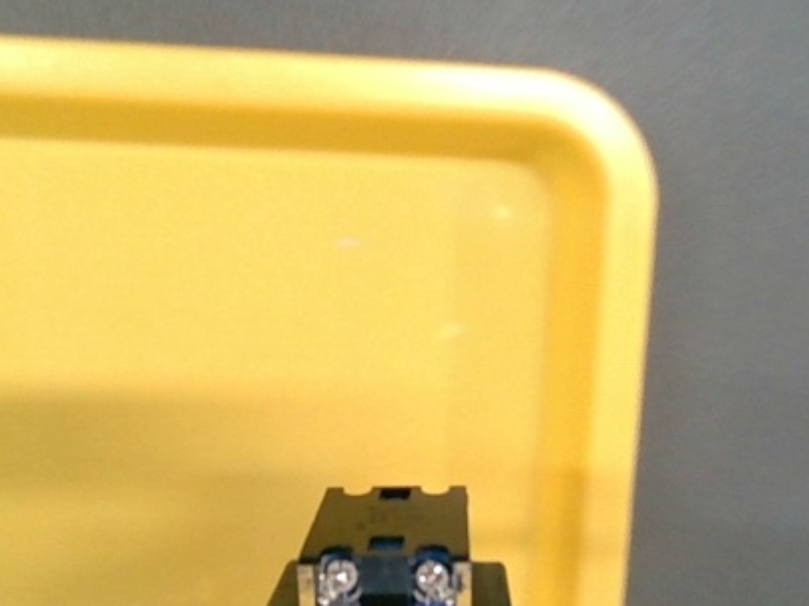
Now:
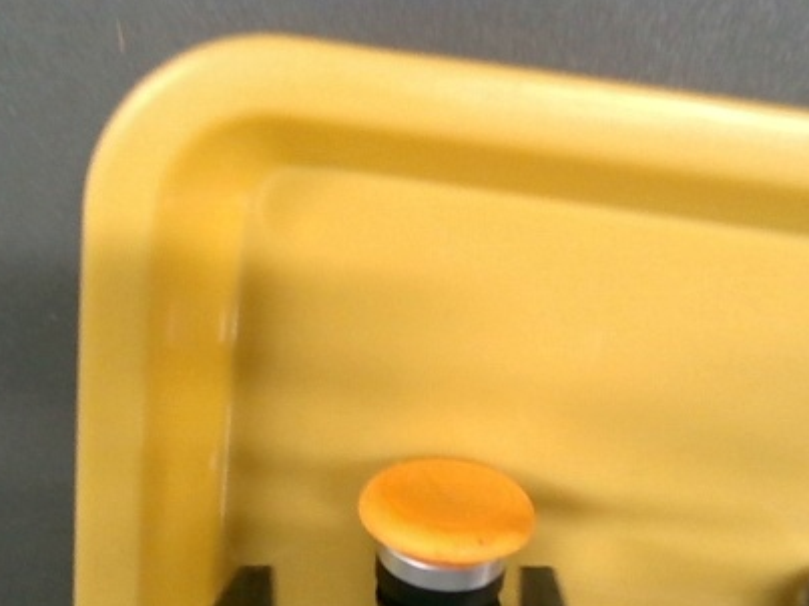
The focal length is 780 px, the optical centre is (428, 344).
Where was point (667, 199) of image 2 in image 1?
[149, 131]
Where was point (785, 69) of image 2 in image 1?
[233, 30]
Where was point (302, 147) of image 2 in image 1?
out of view
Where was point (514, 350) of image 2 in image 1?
[64, 263]
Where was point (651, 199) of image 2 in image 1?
[138, 133]
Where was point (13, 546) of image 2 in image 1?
out of view
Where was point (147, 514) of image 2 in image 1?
out of view
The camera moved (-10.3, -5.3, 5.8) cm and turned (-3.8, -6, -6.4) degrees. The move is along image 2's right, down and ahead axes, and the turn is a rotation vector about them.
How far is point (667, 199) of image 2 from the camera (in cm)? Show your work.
Same point in image 1: (149, 131)
Lens distortion: small
Corrected for the turn = (149, 131) rotated by (3.8, 6, 6.4) degrees = (261, 56)
Disparity in x = 261 - 667 = -406 px
Pixels from centre = 261 - 428 = -167 px
Depth = (focal length * move right - pixels from centre * move ahead) / disparity = (780 * (-10.3) - (-167) * 5.8) / (-406) = (-8034 - (-968.6)) / (-406) = -7065.4 / (-406) = 17.4 cm
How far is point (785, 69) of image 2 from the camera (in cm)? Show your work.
Same point in image 1: (233, 30)
Lens distortion: small
Corrected for the turn = (233, 30) rotated by (3.8, 6, 6.4) degrees = (352, -41)
Disparity in x = 352 - 785 = -433 px
Pixels from centre = 352 - 428 = -76 px
Depth = (focal length * move right - pixels from centre * move ahead) / disparity = (780 * (-10.3) - (-76) * 5.8) / (-433) = (-8034 - (-440.8)) / (-433) = -7593.2 / (-433) = 17.5 cm
